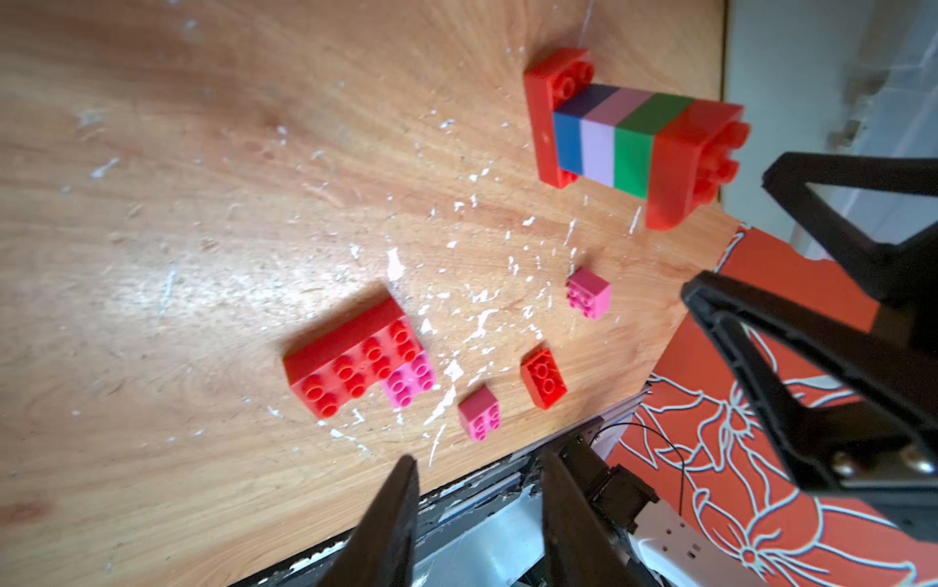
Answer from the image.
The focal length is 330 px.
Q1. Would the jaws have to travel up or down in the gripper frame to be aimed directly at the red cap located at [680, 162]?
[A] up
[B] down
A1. A

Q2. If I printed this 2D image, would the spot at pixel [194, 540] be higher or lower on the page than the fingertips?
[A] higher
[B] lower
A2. B

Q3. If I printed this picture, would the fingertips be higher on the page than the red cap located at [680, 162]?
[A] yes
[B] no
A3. B

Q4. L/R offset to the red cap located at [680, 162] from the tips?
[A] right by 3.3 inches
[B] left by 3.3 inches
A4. A

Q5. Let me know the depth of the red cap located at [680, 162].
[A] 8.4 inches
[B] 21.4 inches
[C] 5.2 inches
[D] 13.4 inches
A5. C

